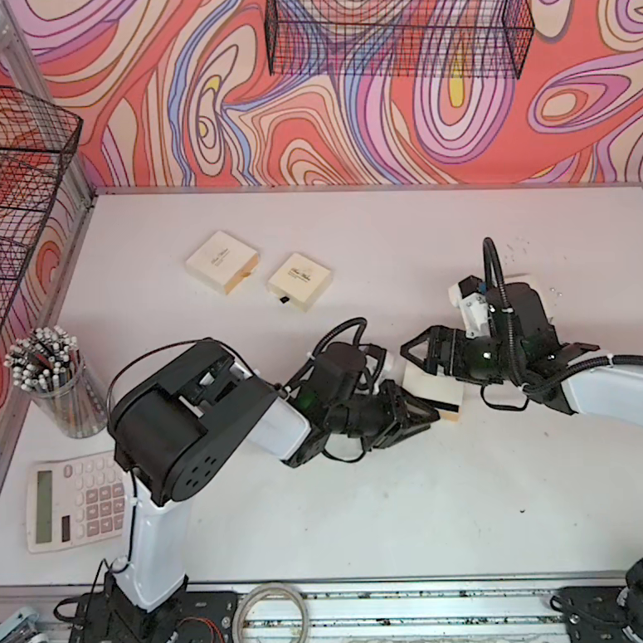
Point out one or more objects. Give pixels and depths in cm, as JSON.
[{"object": "small cream jewelry box", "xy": [299, 280], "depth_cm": 104.3}, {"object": "cream jewelry box", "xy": [224, 260], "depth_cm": 106.5}, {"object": "white stapler on rail", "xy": [21, 639], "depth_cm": 71.0}, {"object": "coiled clear cable", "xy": [299, 604], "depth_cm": 74.6}]
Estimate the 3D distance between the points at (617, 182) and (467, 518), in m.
0.78
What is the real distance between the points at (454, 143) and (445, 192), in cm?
11.7
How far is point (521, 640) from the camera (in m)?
0.74
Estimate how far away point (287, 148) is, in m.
1.19
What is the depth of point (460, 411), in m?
0.90
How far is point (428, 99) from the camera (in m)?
1.12
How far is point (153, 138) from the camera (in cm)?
116.3
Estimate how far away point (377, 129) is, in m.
1.16
